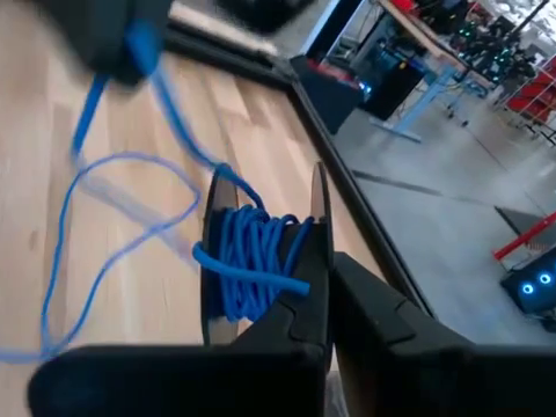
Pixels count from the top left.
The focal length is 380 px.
Question: How far does the surface at 144,334 lie from the point of view of this shot?
Answer: 23.6 cm

Question: Can you tell how far the surface at 536,286 is from the camera?
Answer: 217.2 cm

Question: How far off is the surface at 44,28 from whoever took this picture?
Answer: 38.6 cm

Question: Now find how far the surface at 317,95 is from the surface at 44,28.
Answer: 189.7 cm

Question: What distance separates the surface at 67,372 from the surface at 366,122?
Answer: 316.6 cm

Question: Where along the depth axis is the surface at 317,95, counting from the camera?
Answer: 216.1 cm

